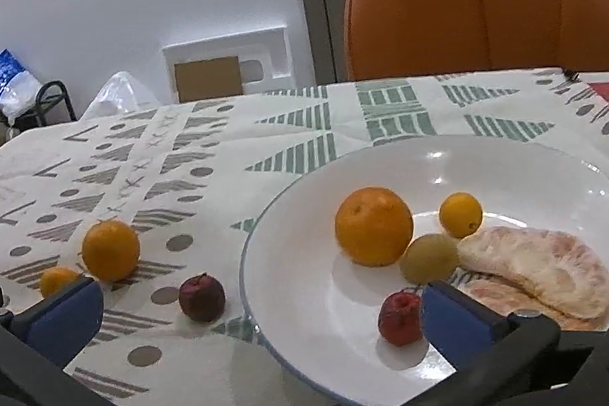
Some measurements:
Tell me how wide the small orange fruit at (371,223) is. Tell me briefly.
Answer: I'd estimate 4.2 cm.
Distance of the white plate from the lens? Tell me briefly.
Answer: That's 23.6 cm.
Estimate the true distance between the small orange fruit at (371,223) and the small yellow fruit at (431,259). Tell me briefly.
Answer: Roughly 3.6 cm.
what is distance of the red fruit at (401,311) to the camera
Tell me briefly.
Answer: Depth: 20.6 cm.
